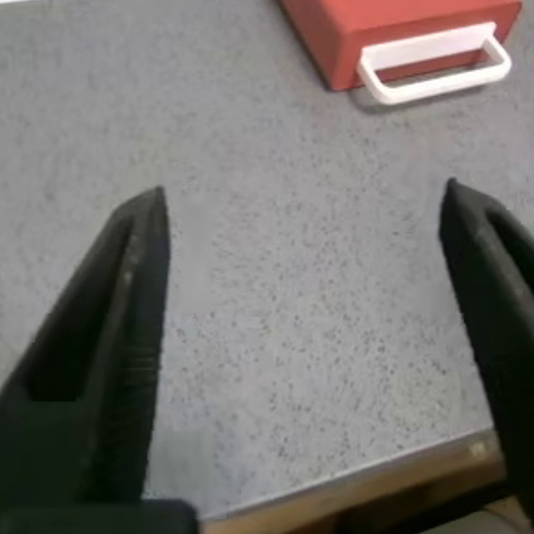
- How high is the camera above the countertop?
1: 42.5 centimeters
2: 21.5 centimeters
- 1
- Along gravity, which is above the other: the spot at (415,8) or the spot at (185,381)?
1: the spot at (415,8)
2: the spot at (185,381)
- 1
